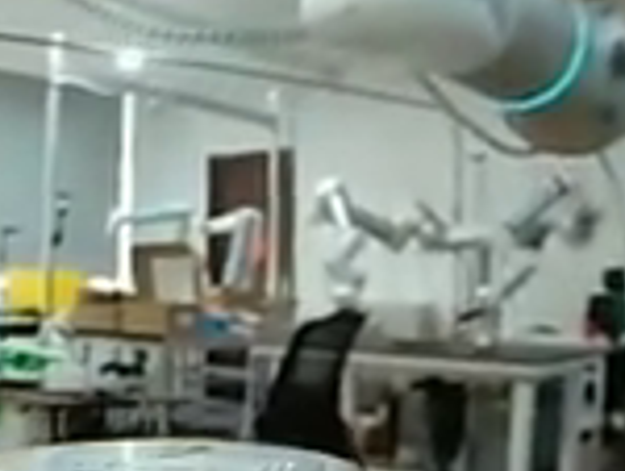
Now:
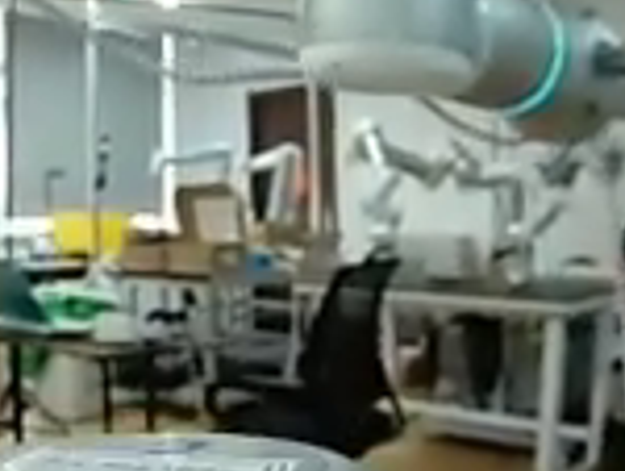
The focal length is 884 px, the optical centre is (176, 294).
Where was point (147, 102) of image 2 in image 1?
[106, 163]
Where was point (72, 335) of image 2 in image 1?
[22, 384]
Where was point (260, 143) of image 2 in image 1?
[219, 207]
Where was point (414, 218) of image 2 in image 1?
[377, 283]
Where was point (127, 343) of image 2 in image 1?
[79, 392]
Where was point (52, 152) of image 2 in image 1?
[8, 210]
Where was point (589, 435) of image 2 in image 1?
out of view
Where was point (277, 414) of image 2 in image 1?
out of view
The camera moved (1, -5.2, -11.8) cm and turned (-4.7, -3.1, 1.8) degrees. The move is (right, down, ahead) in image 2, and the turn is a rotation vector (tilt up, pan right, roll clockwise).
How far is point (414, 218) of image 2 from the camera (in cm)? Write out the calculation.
In image 1: (377, 283)
Lens distortion: too large to triangulate
Depth by eye ≈ 409.2 cm
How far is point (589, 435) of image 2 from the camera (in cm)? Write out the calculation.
In image 1: out of view, so can't triangulate
Depth by eye ≈ 309.6 cm
